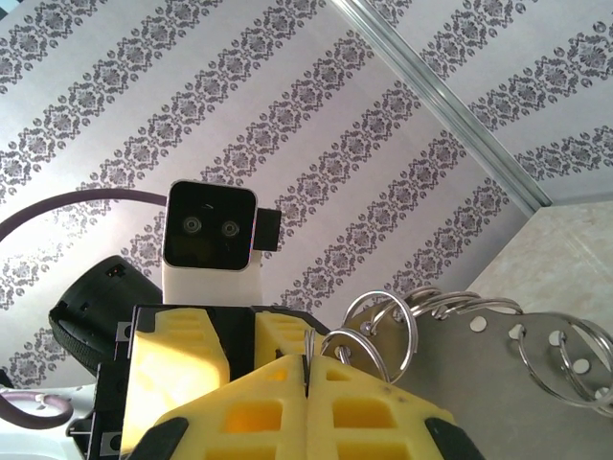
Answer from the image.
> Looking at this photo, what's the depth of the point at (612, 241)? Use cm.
50.4
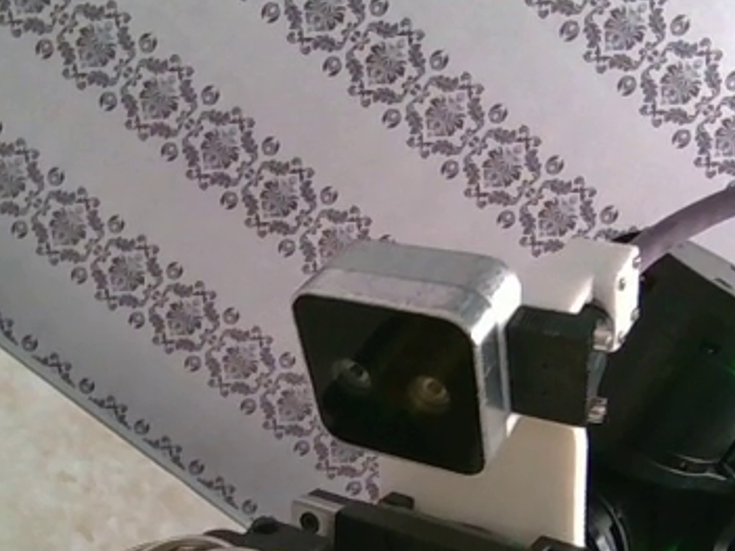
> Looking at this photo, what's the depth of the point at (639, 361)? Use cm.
23.0
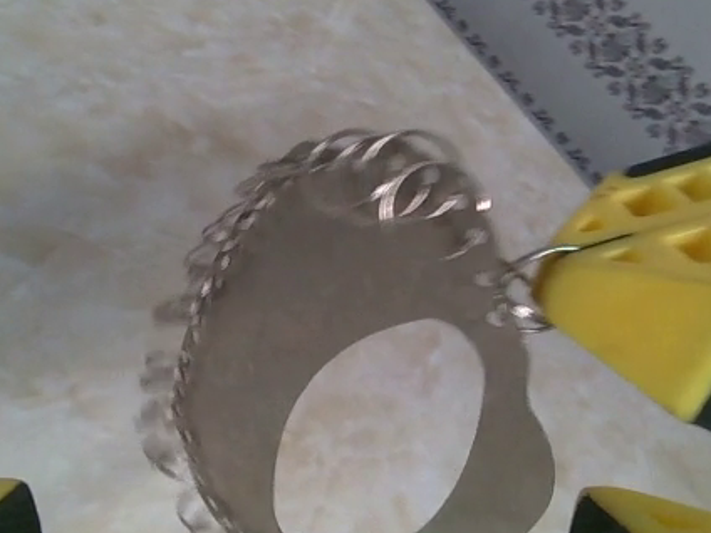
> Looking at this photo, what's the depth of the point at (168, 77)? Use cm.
47.6
